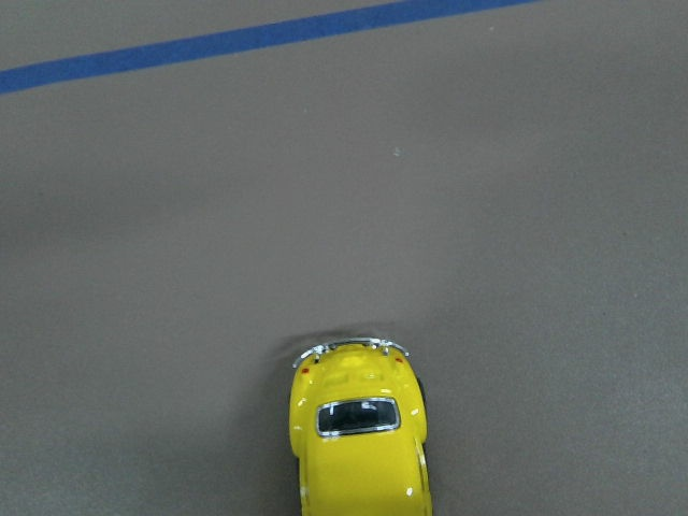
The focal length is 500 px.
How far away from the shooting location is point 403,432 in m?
0.157

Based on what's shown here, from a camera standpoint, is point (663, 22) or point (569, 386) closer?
point (569, 386)

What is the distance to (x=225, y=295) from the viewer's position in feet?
0.668

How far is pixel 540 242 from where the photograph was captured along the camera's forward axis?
0.205 m

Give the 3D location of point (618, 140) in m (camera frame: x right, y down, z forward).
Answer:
(0.117, -0.049, 0.210)

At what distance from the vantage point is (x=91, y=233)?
20.8 centimetres

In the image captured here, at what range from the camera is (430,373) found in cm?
19.8

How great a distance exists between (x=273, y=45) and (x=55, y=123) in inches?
3.98

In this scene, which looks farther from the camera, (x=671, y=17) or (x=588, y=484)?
(x=671, y=17)

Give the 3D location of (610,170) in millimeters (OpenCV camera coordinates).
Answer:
(112, -36, 209)

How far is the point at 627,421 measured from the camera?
0.637ft

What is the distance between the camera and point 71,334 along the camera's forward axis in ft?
0.663

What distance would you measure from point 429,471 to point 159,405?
10.9 cm

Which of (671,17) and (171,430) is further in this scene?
(671,17)

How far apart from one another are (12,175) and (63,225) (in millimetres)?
33

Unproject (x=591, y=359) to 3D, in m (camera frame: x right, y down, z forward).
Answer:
(0.099, 0.041, 0.198)

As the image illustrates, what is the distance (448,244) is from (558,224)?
0.046 m

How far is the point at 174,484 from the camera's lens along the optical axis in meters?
0.193

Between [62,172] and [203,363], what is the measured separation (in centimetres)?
10.3

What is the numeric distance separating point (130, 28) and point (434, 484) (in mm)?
233

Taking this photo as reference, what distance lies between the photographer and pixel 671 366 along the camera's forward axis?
0.646 ft
